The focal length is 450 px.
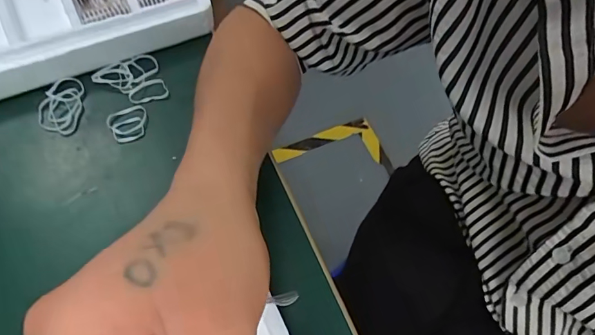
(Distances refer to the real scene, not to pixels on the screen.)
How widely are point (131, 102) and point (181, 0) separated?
0.100 meters

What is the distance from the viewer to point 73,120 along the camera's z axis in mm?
366

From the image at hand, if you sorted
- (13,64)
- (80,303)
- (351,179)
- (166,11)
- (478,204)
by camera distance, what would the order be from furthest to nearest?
(351,179) → (478,204) → (166,11) → (13,64) → (80,303)

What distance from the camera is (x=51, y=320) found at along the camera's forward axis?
0.437 ft

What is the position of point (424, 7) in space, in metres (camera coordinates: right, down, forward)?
(0.082, -0.104, 0.290)

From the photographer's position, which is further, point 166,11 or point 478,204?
point 478,204

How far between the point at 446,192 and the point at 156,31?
32.3 cm

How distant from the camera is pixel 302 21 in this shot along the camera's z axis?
338mm

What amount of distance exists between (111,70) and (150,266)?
0.954ft

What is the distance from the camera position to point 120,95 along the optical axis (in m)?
0.381

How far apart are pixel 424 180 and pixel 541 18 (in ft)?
0.967

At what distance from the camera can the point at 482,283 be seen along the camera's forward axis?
1.388 ft

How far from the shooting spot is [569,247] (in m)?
0.310

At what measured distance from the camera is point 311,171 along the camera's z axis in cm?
104.4

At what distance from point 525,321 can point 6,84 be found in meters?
0.478

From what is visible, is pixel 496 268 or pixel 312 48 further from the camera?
pixel 496 268

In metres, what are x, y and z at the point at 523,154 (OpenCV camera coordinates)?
(0.131, -0.007, 0.261)

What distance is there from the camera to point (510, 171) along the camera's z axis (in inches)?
12.23

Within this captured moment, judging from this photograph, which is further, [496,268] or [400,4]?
[496,268]

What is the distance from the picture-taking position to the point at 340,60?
13.85 inches

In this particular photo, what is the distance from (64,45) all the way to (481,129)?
12.62 inches

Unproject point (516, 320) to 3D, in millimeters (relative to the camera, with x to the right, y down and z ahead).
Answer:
(194, 136, 398)

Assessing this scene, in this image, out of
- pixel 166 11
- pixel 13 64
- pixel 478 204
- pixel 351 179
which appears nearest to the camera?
pixel 13 64
